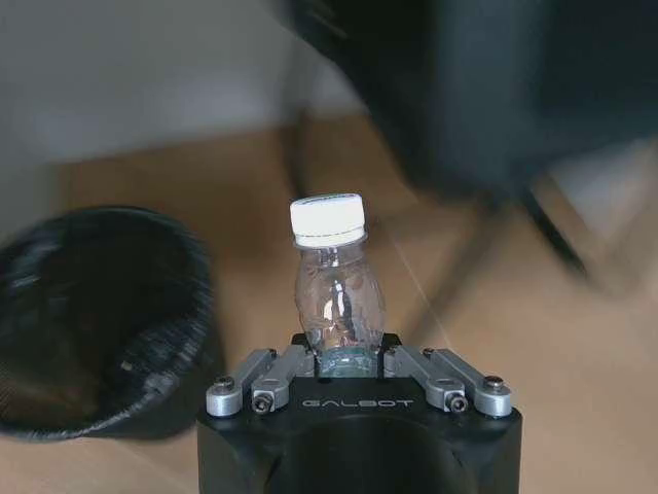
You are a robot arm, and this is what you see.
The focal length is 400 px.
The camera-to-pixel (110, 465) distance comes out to 61 cm.
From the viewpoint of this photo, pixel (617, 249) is 88 cm away.
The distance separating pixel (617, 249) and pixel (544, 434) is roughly 46 cm.
